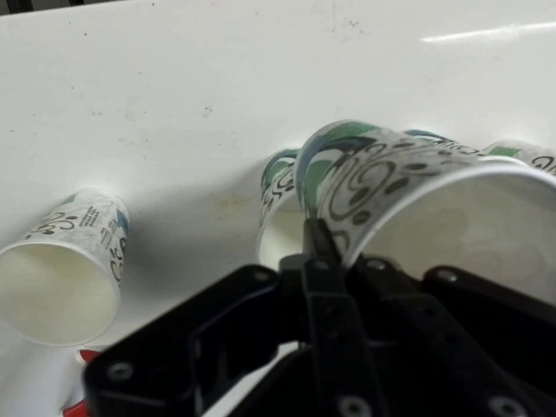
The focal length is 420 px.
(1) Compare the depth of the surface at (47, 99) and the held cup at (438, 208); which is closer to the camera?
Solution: held cup at (438, 208)
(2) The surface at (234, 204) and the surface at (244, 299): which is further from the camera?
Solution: surface at (234, 204)
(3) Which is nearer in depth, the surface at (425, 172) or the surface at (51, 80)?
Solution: surface at (425, 172)
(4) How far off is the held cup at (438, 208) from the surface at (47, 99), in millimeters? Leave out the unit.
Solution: 292
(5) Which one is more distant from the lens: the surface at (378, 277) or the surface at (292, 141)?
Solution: surface at (292, 141)
